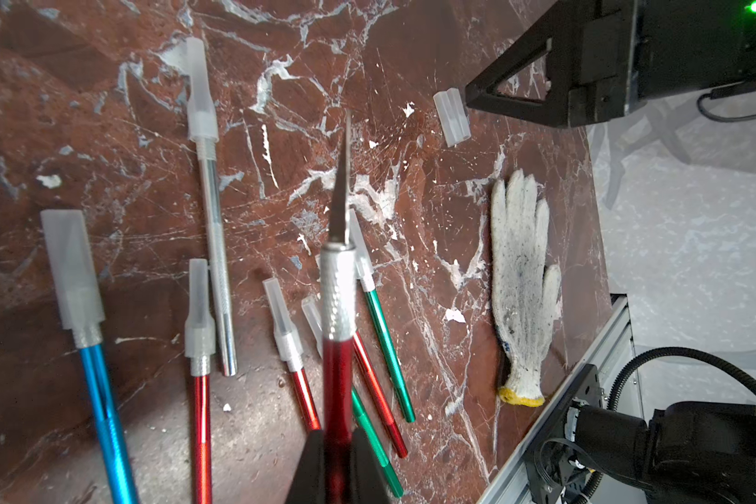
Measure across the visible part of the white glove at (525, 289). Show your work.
Real span ≈ 21.9 cm
Opposite edges: (525, 178), (527, 405)
Apparent span = √((527 - 525)² + (405 - 178)²) = 227 px
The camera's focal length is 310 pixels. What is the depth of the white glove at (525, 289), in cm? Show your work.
Depth = focal length · real span / apparent span = 310 · 21.9 / 227 = 29.9 cm
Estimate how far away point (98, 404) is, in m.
0.115
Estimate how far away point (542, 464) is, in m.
0.300
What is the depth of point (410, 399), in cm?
22.1
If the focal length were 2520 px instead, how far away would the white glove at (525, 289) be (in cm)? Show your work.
Depth = focal length · real span / apparent span = 2520 · 21.9 / 227 = 243.1 cm
